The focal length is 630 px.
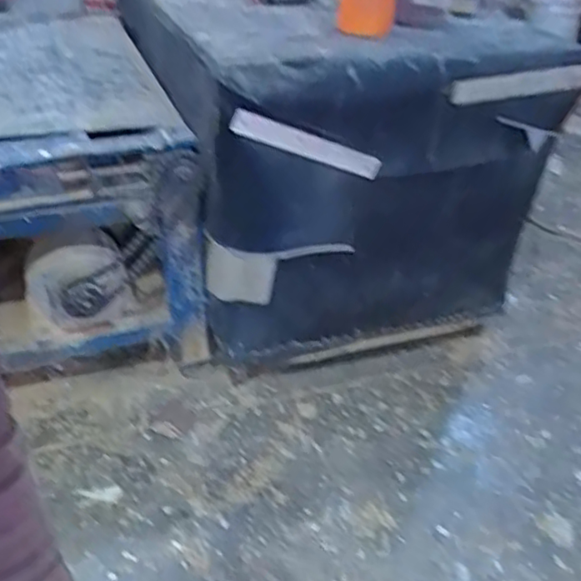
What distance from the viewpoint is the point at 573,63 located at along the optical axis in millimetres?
1354

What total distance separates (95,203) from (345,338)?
27.33 inches

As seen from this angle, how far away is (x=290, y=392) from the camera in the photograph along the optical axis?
161.2 centimetres

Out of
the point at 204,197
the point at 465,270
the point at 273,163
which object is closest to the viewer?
the point at 273,163

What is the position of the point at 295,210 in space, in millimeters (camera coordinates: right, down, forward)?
(9, -162, 1288)

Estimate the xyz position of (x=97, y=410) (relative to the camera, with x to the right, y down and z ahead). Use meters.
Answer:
(-0.473, 0.295, 1.503)

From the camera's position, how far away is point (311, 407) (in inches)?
62.21

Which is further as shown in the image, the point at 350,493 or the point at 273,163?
the point at 350,493

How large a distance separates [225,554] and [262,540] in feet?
0.268

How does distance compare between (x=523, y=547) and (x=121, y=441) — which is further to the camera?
(x=121, y=441)

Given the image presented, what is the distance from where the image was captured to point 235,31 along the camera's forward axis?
145.8 cm

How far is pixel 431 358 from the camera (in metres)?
1.774

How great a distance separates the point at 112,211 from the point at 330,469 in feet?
2.467

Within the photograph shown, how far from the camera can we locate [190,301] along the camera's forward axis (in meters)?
1.567

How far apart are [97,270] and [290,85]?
0.559 metres

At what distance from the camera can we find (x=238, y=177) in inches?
50.08

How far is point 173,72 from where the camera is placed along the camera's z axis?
155.1 cm

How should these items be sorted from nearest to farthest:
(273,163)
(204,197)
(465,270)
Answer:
(273,163)
(204,197)
(465,270)

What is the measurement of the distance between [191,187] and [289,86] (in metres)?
0.304

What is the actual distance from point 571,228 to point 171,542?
1895 mm

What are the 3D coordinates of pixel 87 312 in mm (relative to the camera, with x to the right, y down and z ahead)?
(-452, 48, 1369)

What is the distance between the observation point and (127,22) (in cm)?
205.0

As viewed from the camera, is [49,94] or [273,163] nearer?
[273,163]
